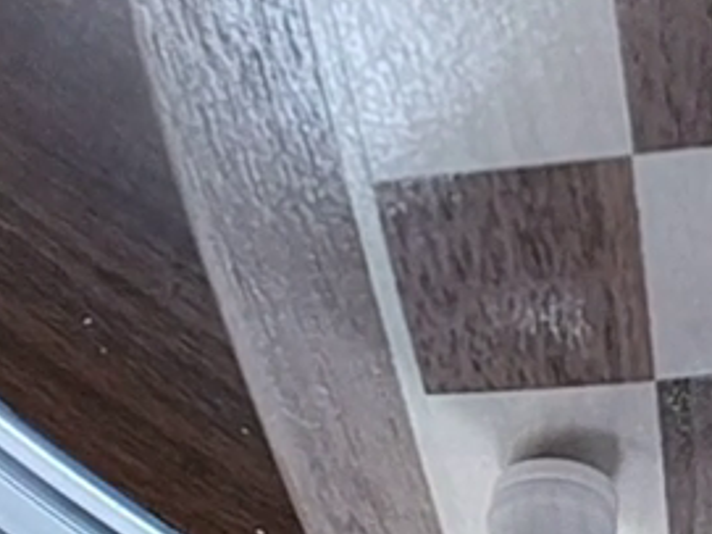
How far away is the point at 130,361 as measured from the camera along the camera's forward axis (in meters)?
0.162

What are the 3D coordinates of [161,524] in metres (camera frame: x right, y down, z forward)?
(-0.042, 0.055, 0.184)

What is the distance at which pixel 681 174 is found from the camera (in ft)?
0.299

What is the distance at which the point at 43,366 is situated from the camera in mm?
169

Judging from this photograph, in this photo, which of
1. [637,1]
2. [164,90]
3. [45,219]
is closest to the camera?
[637,1]

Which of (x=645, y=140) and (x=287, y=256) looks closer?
(x=645, y=140)

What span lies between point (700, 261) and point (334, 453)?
0.190ft

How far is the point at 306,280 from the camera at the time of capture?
0.111 meters

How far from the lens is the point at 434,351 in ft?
0.366

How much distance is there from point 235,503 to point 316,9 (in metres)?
0.112

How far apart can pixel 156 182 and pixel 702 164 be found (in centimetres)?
8.5

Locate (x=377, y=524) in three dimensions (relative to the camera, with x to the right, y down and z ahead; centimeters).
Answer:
(0.2, 3.9, 13.1)

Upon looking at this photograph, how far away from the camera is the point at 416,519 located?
0.420 ft

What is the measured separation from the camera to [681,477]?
11.2 cm

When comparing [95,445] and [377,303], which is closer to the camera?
[377,303]

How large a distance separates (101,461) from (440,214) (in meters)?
0.111

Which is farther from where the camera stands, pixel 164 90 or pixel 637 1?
pixel 164 90

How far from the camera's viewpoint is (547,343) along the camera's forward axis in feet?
0.349

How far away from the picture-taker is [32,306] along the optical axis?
16.2cm

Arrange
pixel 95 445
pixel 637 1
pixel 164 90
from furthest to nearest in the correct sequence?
1. pixel 95 445
2. pixel 164 90
3. pixel 637 1

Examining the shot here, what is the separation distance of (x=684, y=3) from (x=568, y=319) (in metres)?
0.040

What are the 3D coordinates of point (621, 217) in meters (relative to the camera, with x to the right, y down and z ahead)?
(0.029, -0.005, 0.096)
